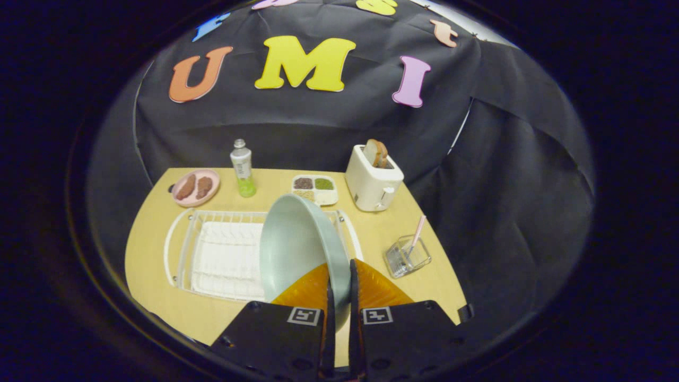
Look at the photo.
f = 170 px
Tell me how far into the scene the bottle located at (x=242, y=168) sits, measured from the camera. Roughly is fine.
452 millimetres
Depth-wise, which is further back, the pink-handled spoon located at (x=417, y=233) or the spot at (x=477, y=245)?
The spot at (x=477, y=245)
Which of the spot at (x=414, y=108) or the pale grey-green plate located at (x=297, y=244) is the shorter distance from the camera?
The pale grey-green plate located at (x=297, y=244)
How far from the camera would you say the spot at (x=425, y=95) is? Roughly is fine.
626 millimetres
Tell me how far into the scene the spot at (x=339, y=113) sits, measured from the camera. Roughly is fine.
648 millimetres
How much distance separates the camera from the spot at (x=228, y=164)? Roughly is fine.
677 millimetres
